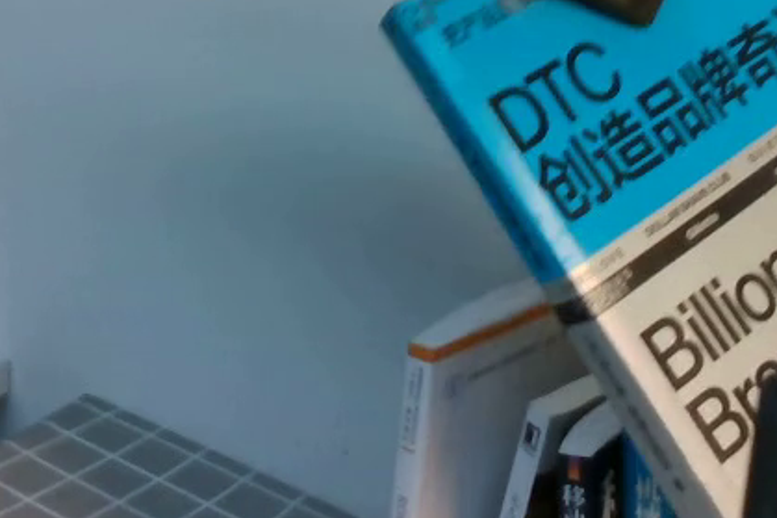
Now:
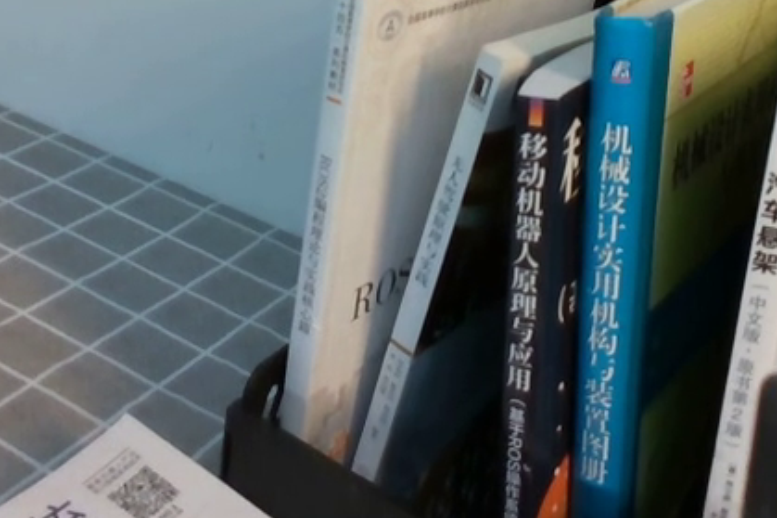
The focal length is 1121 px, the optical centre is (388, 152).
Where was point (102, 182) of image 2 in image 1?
[201, 478]
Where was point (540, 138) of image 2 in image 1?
[579, 489]
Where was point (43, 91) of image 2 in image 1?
[148, 390]
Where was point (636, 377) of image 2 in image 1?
out of view
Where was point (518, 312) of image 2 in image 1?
out of view
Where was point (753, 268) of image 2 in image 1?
out of view
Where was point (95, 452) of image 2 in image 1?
out of view
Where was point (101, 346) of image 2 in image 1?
out of view
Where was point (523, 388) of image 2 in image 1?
out of view
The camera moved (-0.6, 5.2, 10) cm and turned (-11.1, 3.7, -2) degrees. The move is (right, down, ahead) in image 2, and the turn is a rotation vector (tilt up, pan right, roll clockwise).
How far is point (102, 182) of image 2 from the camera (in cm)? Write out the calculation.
Match in image 1: (201, 478)
Lens distortion: small
Corrected for the turn = (201, 478) rotated by (11.1, -3.7, 2) degrees = (126, 247)
Shift in y = 247 - 182 = 65 px
Pixels from centre = 247 - 152 = 95 px
Depth = (focal length * move down - pixels from centre * move ahead) / shift = (1121 * 5.2 - 95 * 10) / 65 = (5829.2 - 950) / 65 = 4879.2 / 65 = 75.1 cm
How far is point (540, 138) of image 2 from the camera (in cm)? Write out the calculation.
Match in image 1: (579, 489)
Lens distortion: small
Corrected for the turn = (579, 489) rotated by (11.1, -3.7, 2) degrees = (492, 266)
Shift in y = 266 - 138 = 128 px
Pixels from centre = 266 - 152 = 114 px
Depth = (focal length * move down - pixels from centre * move ahead) / shift = (1121 * 5.2 - 114 * 10) / 128 = (5829.2 - 1140) / 128 = 4689.2 / 128 = 36.6 cm
